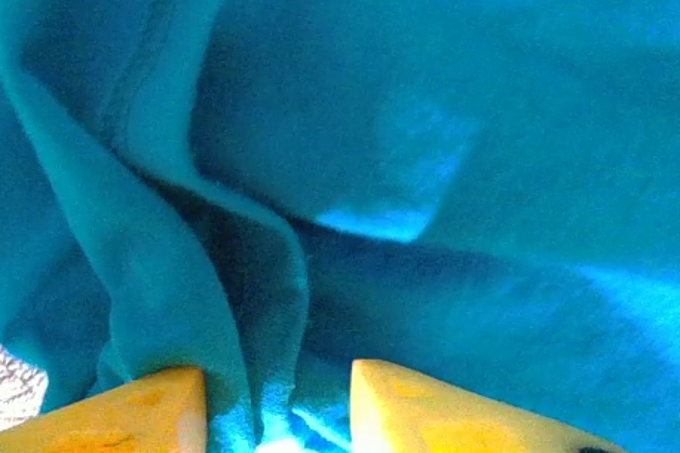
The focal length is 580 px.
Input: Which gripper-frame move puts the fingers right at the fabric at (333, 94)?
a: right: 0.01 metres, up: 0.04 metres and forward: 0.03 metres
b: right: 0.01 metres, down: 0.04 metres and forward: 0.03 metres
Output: a
